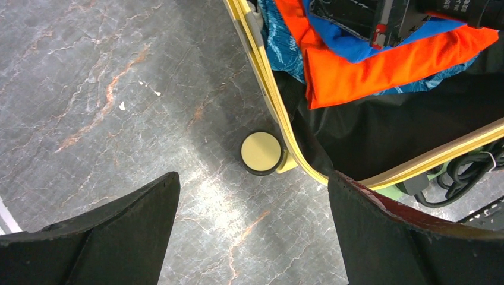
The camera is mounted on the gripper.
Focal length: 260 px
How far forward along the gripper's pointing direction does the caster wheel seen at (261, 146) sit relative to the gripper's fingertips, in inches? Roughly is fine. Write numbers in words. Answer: four inches
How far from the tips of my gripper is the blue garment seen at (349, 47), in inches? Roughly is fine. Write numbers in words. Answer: seven inches
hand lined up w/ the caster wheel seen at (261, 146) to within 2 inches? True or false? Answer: false
